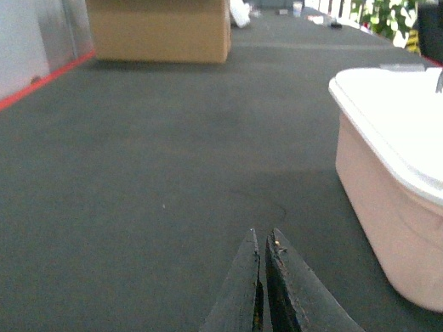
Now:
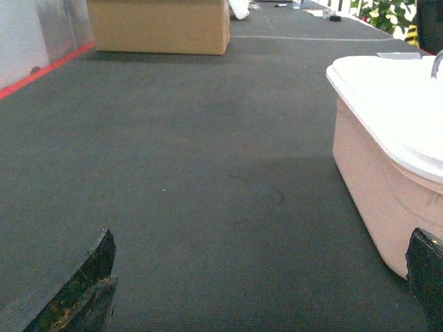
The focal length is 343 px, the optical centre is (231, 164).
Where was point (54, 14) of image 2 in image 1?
[55, 24]
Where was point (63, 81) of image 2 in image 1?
[63, 91]
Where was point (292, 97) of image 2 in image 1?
[294, 107]
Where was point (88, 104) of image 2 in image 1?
[88, 114]
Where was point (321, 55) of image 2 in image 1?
[323, 64]
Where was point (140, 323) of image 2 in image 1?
out of view
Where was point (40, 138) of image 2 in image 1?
[39, 151]
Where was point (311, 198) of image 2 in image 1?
[314, 214]
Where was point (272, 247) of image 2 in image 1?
hidden
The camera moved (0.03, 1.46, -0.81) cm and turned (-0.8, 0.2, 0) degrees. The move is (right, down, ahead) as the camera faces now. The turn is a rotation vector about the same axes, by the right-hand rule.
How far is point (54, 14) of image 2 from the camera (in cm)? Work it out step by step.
In image 1: (55, 24)
Lens distortion: small
Without the rotation = (55, 24) rotated by (0.8, -0.2, 0) degrees = (52, 18)
Shift in y = 18 − 14 = 4 px, too small to triangulate
Estimated depth ≈ 108.5 cm
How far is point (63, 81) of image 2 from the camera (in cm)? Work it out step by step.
In image 1: (63, 91)
Lens distortion: small
Without the rotation = (63, 91) rotated by (0.8, -0.2, 0) degrees = (61, 86)
Shift in y = 86 − 81 = 5 px, too small to triangulate
Estimated depth ≈ 90.3 cm
